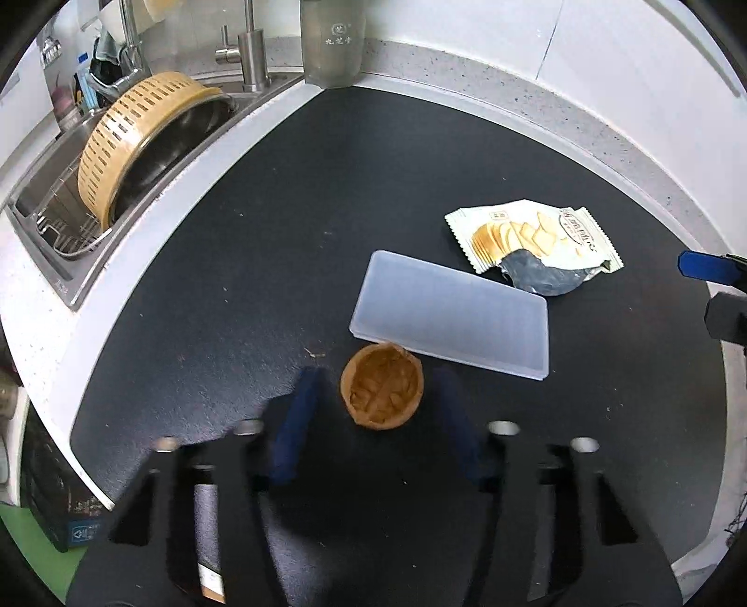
Operator: Does the width of the brown walnut half-shell at (382,395) exceed 1 cm?
Robot: Yes.
Operator: Which would the camera see as farther away: the white speckled counter at (583,126) or the opened cracker bag at (532,241)?
Robot: The white speckled counter.
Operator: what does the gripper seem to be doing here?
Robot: reaching for the small round brown object
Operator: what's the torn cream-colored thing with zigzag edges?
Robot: It's an opened snack wrapper.
Operator: Which is further into the scene, the brown walnut half-shell at (382,395) or the translucent plastic lid at (450,317)?
Robot: The translucent plastic lid.
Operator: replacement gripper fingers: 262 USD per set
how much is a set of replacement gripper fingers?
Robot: A set costs 262 USD.
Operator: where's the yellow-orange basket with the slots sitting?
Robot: It's in the metal sink, propped on its side next to the faucet.
